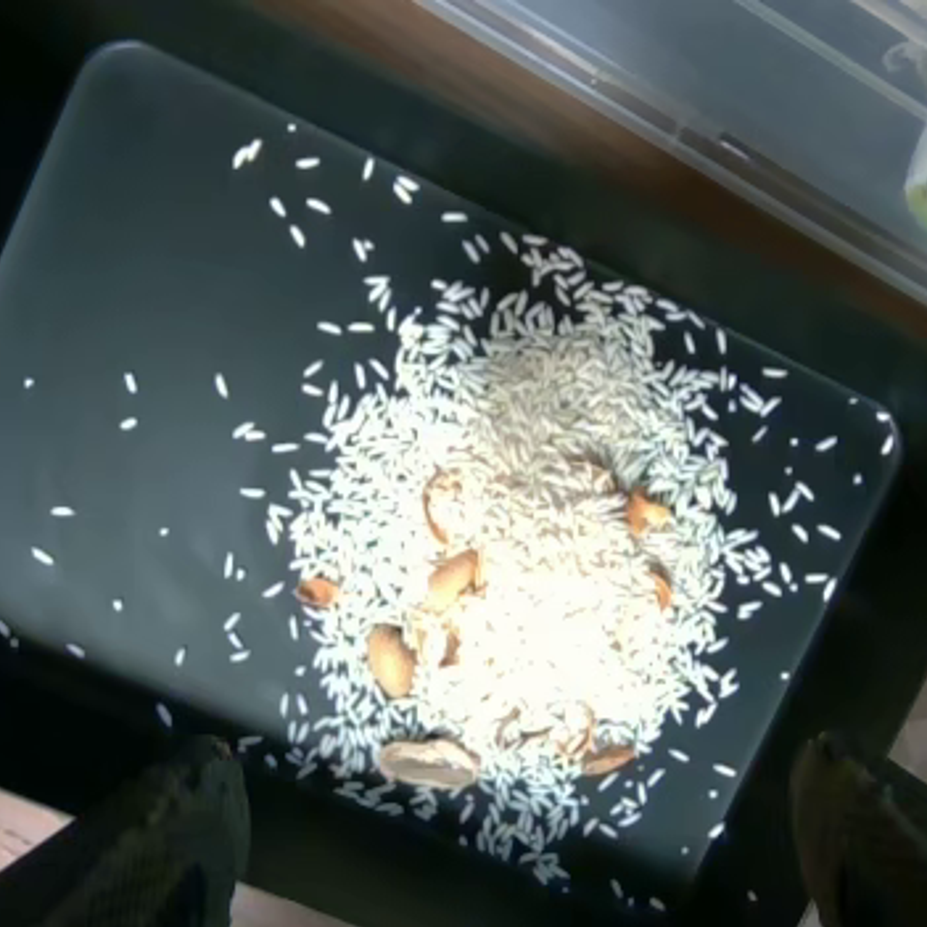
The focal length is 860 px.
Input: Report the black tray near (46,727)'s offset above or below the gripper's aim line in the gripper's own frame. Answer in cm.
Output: It's 8.5 cm down in the gripper's frame.
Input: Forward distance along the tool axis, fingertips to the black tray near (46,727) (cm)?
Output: It's 10.0 cm.
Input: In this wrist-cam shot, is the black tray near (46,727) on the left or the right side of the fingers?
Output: My answer: left.
